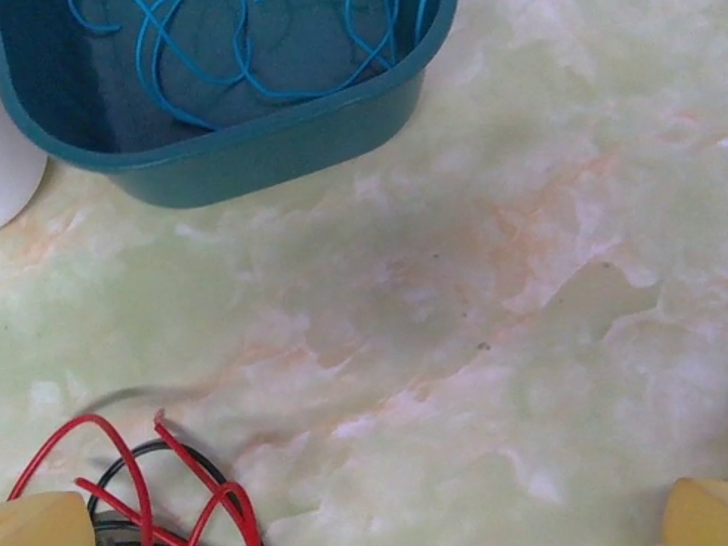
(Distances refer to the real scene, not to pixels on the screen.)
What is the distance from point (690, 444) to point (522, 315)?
7.9 centimetres

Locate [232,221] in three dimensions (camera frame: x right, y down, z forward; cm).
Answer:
(-5.7, -2.2, 25.0)

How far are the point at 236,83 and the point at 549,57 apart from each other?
5.67 inches

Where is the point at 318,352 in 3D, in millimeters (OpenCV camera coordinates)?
(-18, 32, 232)

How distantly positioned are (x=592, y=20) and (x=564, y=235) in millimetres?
110

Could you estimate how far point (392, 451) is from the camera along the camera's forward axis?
220 mm

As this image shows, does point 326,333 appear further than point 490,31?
No

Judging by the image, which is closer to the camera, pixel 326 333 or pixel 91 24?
pixel 326 333

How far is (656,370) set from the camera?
0.736 ft

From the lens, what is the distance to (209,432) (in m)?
0.225

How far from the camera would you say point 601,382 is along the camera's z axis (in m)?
0.224

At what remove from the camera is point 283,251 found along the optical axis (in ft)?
0.804

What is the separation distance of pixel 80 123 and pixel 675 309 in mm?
253

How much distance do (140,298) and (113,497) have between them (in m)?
0.079

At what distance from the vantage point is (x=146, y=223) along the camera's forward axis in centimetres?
25.2

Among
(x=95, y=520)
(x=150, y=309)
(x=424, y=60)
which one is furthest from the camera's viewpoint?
(x=150, y=309)

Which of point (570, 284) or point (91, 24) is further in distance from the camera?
point (91, 24)

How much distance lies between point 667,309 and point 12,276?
275 mm

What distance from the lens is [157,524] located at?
21.5cm

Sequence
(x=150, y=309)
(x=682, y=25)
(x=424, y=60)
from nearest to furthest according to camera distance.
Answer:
(x=424, y=60) → (x=150, y=309) → (x=682, y=25)

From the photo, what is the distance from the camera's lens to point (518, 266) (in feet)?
0.784

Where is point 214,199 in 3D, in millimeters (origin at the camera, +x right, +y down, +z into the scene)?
(-62, -30, 240)

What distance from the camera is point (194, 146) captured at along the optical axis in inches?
7.36
